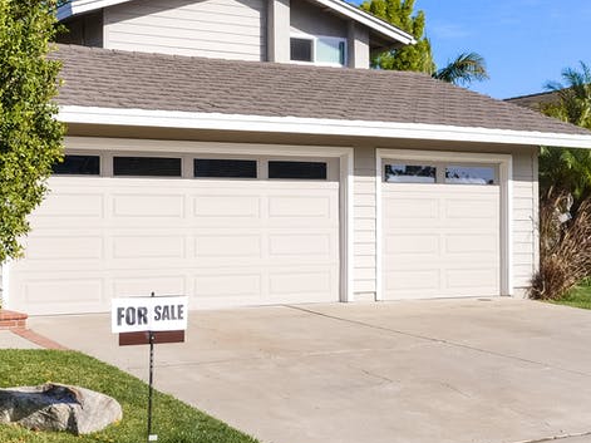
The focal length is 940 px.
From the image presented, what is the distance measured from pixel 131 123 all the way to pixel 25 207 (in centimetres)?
532

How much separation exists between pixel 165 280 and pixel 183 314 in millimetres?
6954

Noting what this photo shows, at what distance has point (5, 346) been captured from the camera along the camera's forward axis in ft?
32.1

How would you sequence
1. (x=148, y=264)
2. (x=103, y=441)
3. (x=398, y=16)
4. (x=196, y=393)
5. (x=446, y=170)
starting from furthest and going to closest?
(x=398, y=16) > (x=446, y=170) > (x=148, y=264) > (x=196, y=393) > (x=103, y=441)

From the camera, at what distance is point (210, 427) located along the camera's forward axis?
690 cm

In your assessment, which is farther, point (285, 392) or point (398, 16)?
point (398, 16)

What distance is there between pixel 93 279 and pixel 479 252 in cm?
677

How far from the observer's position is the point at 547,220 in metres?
17.2

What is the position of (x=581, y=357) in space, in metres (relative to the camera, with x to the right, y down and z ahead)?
(3.10, 1.47, 10.40)

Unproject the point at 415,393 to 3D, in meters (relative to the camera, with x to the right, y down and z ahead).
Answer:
(1.06, 1.51, 8.38)

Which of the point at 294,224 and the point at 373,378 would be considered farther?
the point at 294,224

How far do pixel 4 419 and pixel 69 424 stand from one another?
0.51 meters

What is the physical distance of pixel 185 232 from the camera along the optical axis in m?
13.5

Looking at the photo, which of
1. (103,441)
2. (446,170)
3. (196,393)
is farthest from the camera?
(446,170)

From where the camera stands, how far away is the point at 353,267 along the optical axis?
14.9 meters

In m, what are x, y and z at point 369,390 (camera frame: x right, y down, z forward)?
(0.65, 1.50, 8.45)

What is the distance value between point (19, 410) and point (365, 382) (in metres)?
3.35

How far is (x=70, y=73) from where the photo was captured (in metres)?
13.5

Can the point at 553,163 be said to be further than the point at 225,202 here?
Yes

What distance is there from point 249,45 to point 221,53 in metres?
0.63

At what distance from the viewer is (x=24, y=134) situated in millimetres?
6995

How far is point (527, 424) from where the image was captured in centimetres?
739

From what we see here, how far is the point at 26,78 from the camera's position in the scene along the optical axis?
698 centimetres
